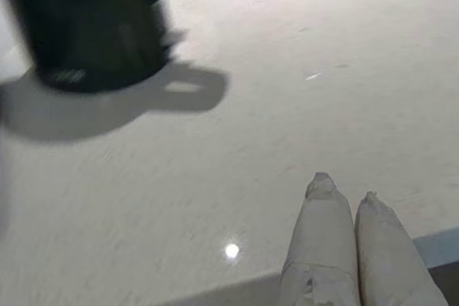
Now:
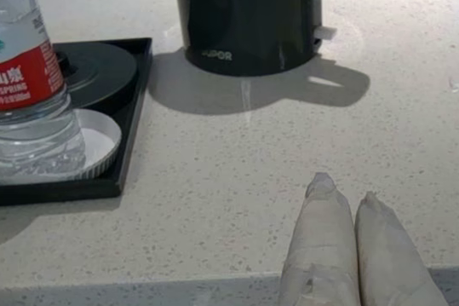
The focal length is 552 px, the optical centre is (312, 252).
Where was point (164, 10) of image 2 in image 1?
out of view
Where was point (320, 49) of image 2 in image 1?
[172, 53]
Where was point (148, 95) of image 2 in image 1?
[2, 130]
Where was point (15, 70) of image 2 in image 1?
out of view
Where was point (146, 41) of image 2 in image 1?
out of view
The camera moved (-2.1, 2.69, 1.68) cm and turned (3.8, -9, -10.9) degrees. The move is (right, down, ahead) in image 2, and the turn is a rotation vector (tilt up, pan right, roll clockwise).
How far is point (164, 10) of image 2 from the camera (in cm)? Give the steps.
In image 1: out of view, so can't triangulate
Depth ≈ 64.3 cm
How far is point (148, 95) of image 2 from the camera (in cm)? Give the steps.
In image 1: (2, 130)
Lens distortion: too large to triangulate
Depth ≈ 49.8 cm
